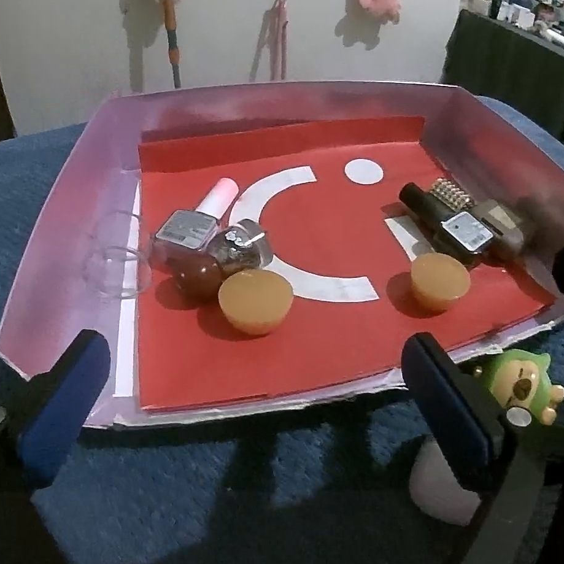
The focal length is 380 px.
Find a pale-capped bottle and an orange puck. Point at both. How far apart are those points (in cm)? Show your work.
Pale-capped bottle: at (196, 222), depth ≈ 23.1 cm
Orange puck: at (255, 300), depth ≈ 18.8 cm
Offset in the image plane ≈ 5.4 cm
Depth offset = 23.1 − 18.8 = 4.3 cm
Total distance = √(offset in the image plane² + depth offset²) = √(5.4² + 4.3²) = 6.9 cm
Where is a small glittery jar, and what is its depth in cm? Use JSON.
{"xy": [242, 248], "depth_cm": 20.6}
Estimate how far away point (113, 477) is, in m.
0.133
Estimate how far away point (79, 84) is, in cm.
123.5
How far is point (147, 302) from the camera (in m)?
0.207
